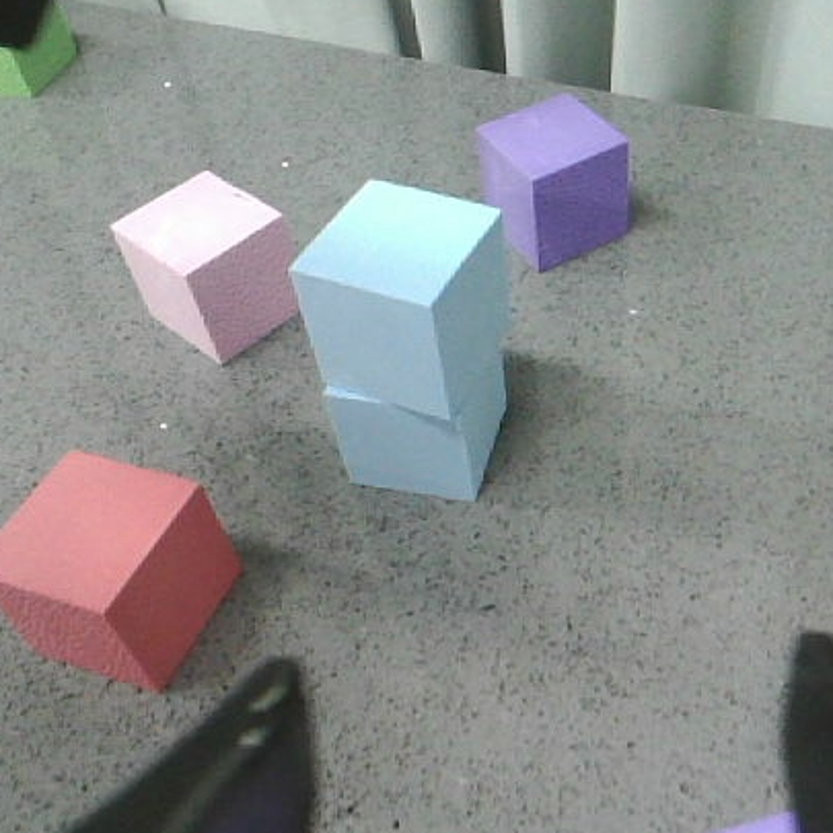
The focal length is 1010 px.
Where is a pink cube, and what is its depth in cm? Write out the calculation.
Position in the image: (208, 251)
Endpoints: (173, 190), (259, 337)
Span in pixels = sqrt((259 - 173)**2 + (337 - 190)**2) = 170 px
Real span ~ 8.3 cm
Distance from the camera = focal length * real span / span in pixels = 1010 * 8.3 / 170 = 49.3 cm
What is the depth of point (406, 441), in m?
0.428
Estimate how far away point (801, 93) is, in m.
0.637
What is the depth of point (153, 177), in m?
0.630
